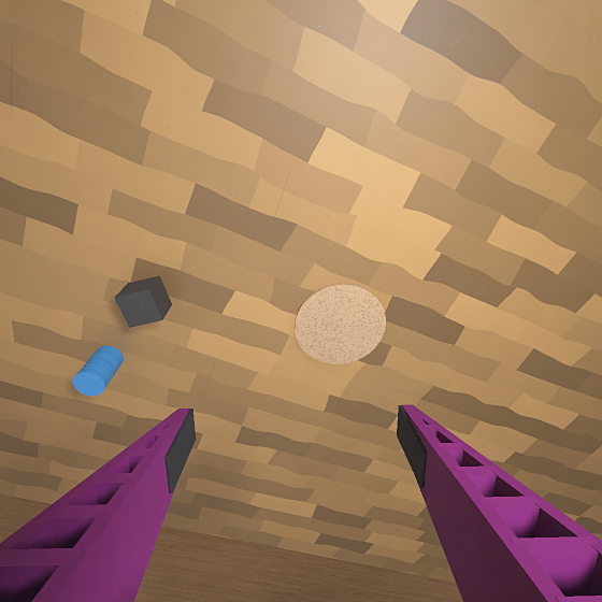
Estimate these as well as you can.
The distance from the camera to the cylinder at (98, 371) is 33.4 cm.
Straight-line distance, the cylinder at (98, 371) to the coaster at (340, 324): 23.9 cm.
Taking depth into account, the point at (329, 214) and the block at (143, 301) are 18.4 cm apart.
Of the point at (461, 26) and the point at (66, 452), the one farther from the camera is the point at (66, 452).
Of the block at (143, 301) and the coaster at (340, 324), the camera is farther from the coaster.
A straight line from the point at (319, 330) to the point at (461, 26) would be 27.7 cm long.
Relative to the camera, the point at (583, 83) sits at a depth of 28.3 cm.
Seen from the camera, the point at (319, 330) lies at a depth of 36.8 cm.
